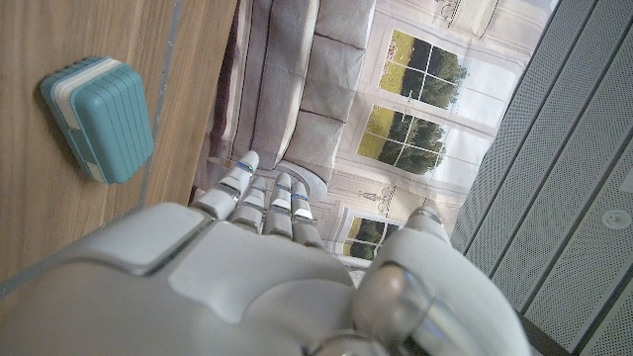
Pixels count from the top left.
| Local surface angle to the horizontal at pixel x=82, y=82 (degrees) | 83 |
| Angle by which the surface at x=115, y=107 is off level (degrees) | 2 |
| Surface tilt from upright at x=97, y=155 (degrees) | 6 |
